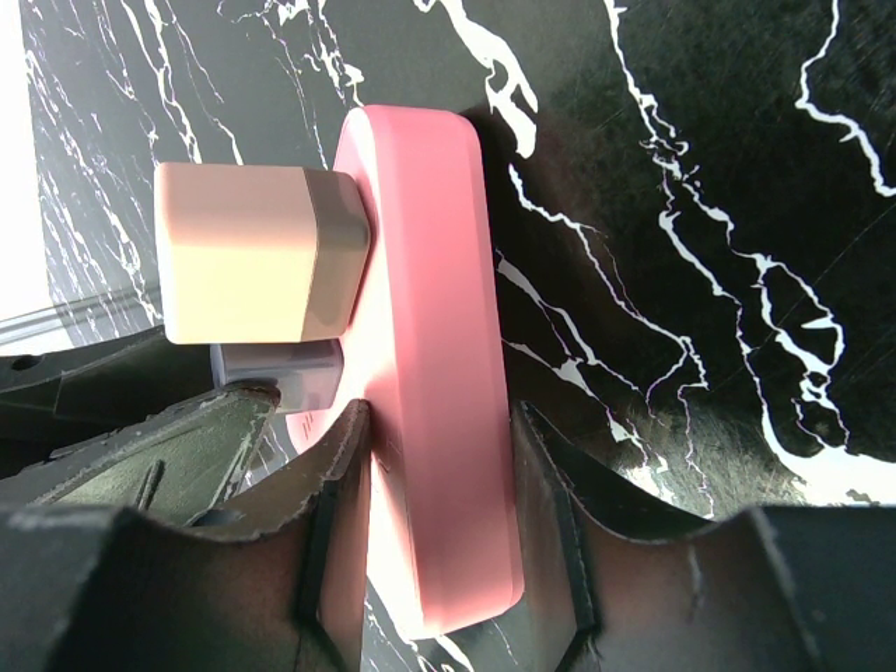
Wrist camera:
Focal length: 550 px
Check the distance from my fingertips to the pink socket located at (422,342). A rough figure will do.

Roughly 0.03m.

